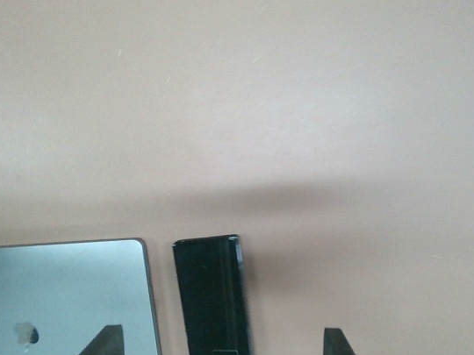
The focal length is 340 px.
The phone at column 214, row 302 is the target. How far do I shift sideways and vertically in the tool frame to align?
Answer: To line the gripper up with the phone at column 214, row 302 in its own frame, it should move 2.5 cm to the left and 6.1 cm down.
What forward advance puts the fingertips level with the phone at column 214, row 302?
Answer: Something like 19.6 cm.
